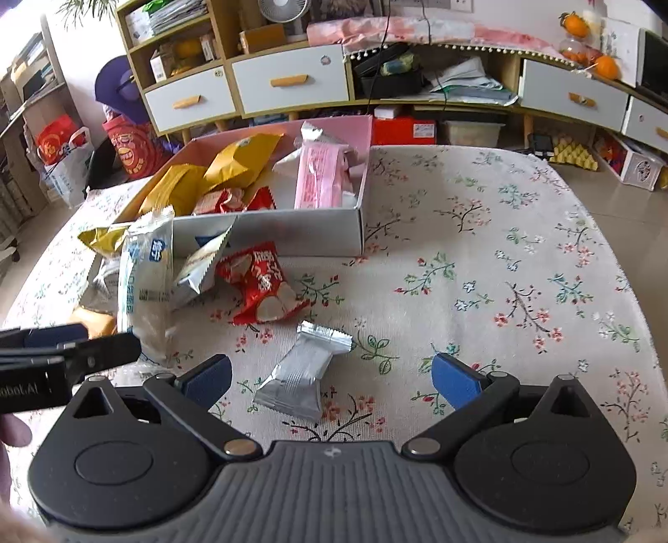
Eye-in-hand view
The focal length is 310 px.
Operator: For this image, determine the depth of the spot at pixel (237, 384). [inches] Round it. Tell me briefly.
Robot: The spot at pixel (237, 384) sits 7 inches from the camera.
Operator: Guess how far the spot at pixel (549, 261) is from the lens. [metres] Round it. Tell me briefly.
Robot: The spot at pixel (549, 261) lies at roughly 0.21 metres from the camera.
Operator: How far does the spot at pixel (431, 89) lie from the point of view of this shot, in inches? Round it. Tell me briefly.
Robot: The depth of the spot at pixel (431, 89) is 31 inches.
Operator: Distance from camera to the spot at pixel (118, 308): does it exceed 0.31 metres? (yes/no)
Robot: no
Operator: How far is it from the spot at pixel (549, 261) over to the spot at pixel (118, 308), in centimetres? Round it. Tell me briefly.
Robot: The distance from the spot at pixel (549, 261) to the spot at pixel (118, 308) is 34 centimetres.
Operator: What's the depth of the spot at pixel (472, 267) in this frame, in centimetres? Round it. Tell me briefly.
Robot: In camera coordinates, the spot at pixel (472, 267) has a depth of 22 centimetres.
